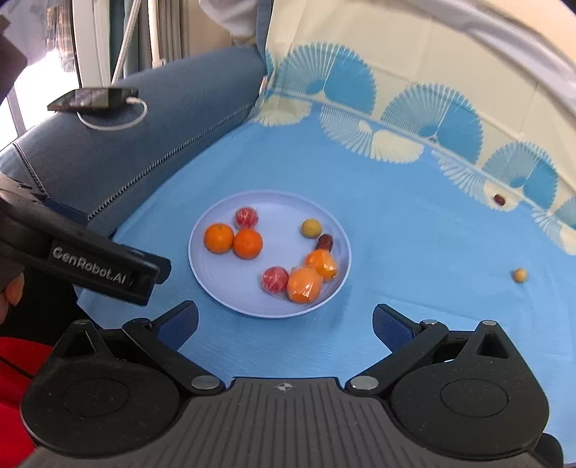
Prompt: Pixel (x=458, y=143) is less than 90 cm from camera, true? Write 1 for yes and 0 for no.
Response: 1

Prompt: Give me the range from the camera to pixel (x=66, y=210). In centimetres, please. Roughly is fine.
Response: It's about 17 cm away.

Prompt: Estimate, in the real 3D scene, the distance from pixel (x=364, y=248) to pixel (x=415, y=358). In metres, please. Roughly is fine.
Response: About 0.32 m.

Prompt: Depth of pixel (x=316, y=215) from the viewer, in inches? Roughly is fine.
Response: 15 in from the camera.

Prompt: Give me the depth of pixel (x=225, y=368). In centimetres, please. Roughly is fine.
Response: Close to 24 cm.

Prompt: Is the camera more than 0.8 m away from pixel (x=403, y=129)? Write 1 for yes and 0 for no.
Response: 0

